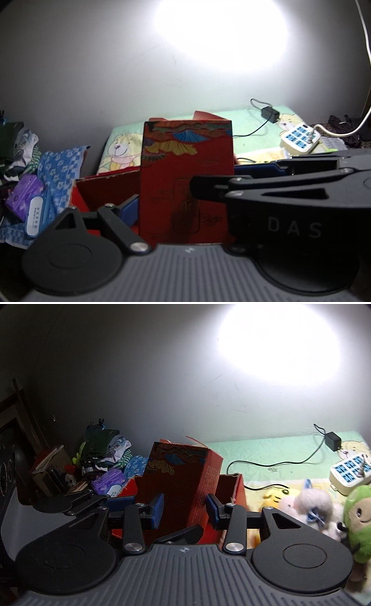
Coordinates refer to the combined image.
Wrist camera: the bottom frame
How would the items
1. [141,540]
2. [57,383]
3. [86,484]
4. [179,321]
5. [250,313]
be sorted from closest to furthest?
[141,540] → [250,313] → [179,321] → [86,484] → [57,383]

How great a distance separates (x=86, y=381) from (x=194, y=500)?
1131 millimetres

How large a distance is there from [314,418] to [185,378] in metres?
0.54

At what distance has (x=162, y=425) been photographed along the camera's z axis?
0.85 meters

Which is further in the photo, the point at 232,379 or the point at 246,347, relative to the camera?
the point at 232,379

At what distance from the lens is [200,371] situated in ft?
2.04

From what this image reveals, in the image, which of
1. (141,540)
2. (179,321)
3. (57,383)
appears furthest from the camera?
(57,383)

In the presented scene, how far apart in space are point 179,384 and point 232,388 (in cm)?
22.7

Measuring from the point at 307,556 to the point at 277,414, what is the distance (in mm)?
649

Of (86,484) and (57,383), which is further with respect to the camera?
(57,383)

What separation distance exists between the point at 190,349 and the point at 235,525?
0.67 meters

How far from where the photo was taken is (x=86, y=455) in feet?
2.60

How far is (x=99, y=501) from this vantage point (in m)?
0.16

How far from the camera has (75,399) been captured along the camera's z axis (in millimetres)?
1058

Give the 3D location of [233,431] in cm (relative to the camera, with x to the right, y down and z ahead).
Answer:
(19.9, -9.6, 70.9)

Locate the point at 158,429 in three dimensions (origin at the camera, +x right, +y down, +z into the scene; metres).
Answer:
(-0.147, -0.127, 0.884)

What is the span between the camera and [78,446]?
1.41 m

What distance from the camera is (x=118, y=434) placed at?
879 millimetres

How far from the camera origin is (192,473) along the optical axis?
0.14m

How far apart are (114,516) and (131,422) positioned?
0.92 metres

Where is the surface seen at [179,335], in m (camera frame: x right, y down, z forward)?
(-0.026, -0.467, 0.562)

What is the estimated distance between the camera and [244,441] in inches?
27.31

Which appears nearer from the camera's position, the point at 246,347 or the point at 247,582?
the point at 247,582
